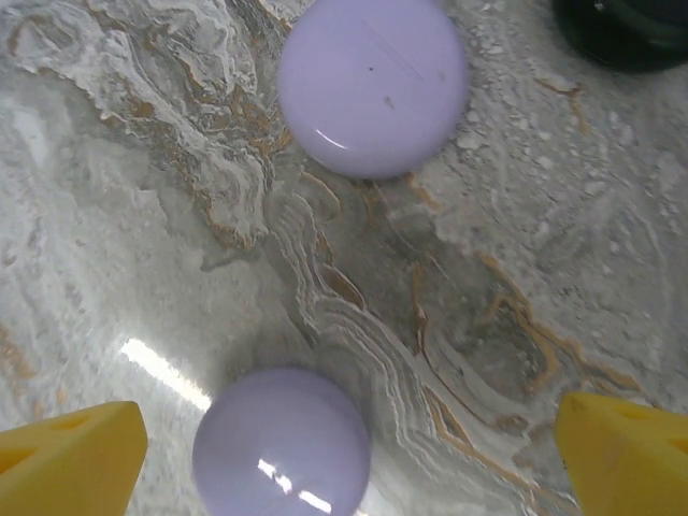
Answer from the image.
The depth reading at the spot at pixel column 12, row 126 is 12.9 cm.
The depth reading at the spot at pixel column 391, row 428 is 12.7 cm.
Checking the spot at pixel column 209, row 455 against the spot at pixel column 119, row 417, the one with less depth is the spot at pixel column 119, row 417.
